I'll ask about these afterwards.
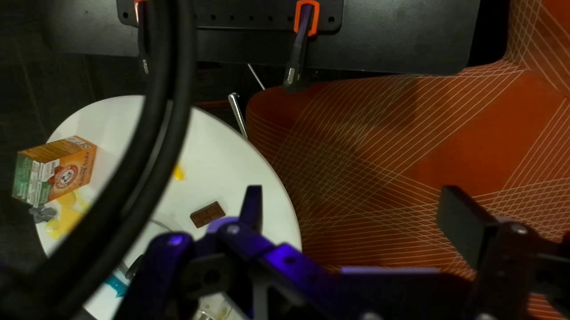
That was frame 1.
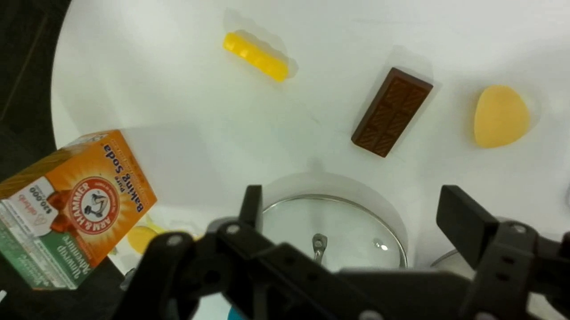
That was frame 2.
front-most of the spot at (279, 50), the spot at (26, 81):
The spot at (279, 50).
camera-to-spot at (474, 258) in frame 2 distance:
130 mm.
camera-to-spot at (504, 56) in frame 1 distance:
757 mm.
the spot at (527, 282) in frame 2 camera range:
84 mm.
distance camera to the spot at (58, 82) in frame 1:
1448 mm.
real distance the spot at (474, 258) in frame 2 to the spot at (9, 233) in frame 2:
297 mm.
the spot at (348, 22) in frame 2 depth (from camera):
237 mm.
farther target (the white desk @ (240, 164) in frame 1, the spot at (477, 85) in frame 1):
The spot at (477, 85) in frame 1.
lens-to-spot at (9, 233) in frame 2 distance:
237 mm.
